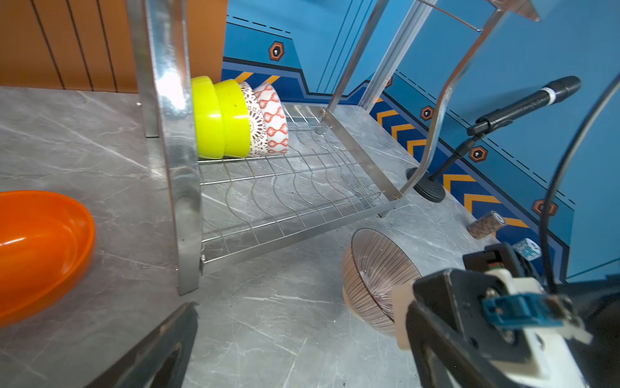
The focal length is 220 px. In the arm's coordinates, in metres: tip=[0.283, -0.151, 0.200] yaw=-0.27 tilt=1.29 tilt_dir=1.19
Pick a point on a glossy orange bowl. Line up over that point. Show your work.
Glossy orange bowl: pixel (48, 224)
Going straight down, the gripper lands at: (235, 378)
Error right in the image ~ -0.206 m
Error up in the image ~ 0.097 m
Image right, in the arm's axes = (cos(yaw), sin(yaw)) = (cos(-0.27), sin(-0.27)) = (0.964, -0.267)
Image up, in the arm's axes = (-sin(yaw), cos(yaw)) = (0.267, 0.964)
Move = error right * image right + error up * image up = -0.206 * (0.964, -0.267) + 0.097 * (0.267, 0.964) = (-0.173, 0.149) m
New position = tip + move = (0.283, -0.151) + (-0.173, 0.149) = (0.110, -0.002) m
Length of the move = sqrt((-0.173)**2 + 0.149**2) = 0.228 m
Lined up to begin with (within 0.02 m)? 0.228 >= 0.02, so no
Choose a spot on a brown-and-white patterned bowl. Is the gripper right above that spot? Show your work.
Brown-and-white patterned bowl: pixel (377, 267)
Going straight down, the gripper lands at: (235, 378)
Error right in the image ~ 0.152 m
Error up in the image ~ 0.106 m
Image right, in the arm's axes = (cos(yaw), sin(yaw)) = (cos(-0.27), sin(-0.27)) = (0.964, -0.267)
Image up, in the arm's axes = (-sin(yaw), cos(yaw)) = (0.267, 0.964)
Move = error right * image right + error up * image up = 0.152 * (0.964, -0.267) + 0.106 * (0.267, 0.964) = (0.175, 0.062) m
New position = tip + move = (0.283, -0.151) + (0.175, 0.062) = (0.458, -0.089) m
Length of the move = sqrt(0.175**2 + 0.062**2) = 0.186 m
Lined up (within 0.02 m)? 0.186 >= 0.02, so no
